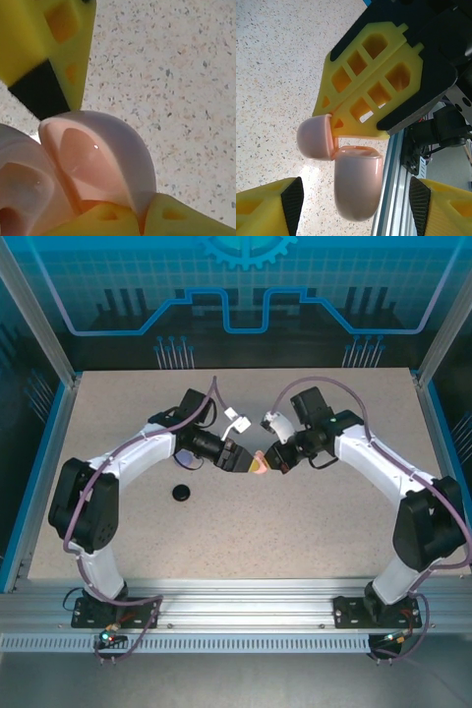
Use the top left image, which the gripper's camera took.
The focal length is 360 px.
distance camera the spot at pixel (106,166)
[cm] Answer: About 7.7 cm.
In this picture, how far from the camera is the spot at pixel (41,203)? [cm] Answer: About 8.6 cm.
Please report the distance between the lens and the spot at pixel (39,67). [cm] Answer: About 9.6 cm.
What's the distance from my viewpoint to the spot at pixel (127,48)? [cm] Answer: About 26.3 cm.
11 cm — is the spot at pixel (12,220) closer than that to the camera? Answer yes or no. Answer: Yes.
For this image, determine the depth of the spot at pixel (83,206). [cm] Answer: About 8.9 cm.
